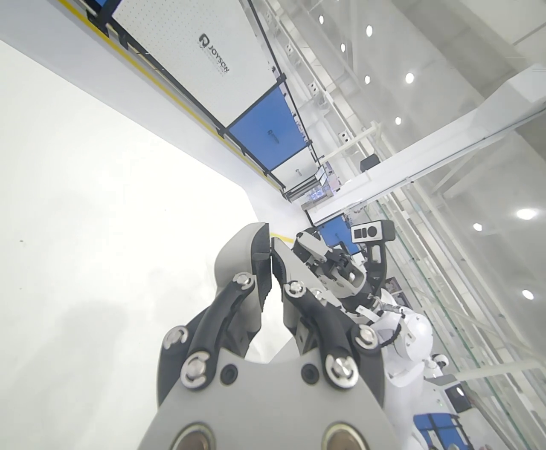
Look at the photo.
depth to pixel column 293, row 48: 3.64m
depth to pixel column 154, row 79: 1.34m
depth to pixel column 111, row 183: 0.29m
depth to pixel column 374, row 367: 0.06m
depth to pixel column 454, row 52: 2.54m
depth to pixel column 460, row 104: 2.65m
